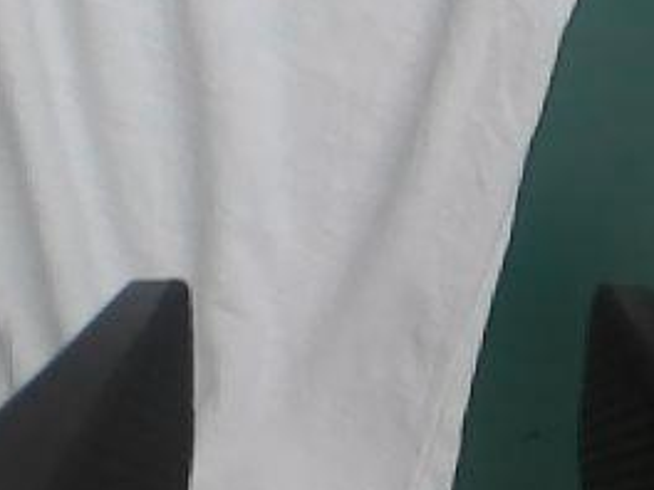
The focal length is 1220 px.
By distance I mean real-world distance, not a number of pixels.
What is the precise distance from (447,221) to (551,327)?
1.50 inches

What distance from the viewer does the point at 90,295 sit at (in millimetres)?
335

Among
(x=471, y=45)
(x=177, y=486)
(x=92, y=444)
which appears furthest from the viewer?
(x=471, y=45)

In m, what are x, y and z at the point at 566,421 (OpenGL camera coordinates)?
(0.061, -0.045, -0.323)

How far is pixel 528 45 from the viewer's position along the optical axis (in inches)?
12.64

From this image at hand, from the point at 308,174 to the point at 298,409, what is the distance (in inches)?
2.37

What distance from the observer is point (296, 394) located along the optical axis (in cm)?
32.2

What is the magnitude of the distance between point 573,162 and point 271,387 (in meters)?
0.098

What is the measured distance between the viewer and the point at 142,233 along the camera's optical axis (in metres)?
0.334

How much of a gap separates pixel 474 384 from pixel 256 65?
10.2 cm

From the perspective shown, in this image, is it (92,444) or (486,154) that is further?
(486,154)

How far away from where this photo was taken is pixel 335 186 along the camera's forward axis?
328 mm

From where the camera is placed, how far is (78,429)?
0.093 meters

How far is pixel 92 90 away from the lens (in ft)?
1.103

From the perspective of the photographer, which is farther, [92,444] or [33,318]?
[33,318]

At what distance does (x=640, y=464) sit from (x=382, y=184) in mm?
225

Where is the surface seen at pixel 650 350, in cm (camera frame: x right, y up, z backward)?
(2.7, -0.9, -10.5)

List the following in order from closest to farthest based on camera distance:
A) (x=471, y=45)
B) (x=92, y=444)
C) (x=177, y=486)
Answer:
(x=92, y=444) < (x=177, y=486) < (x=471, y=45)

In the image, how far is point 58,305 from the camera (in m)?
0.336

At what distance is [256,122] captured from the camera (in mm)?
329

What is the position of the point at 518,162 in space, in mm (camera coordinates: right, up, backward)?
(51, 22, -322)

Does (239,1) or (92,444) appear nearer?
(92,444)
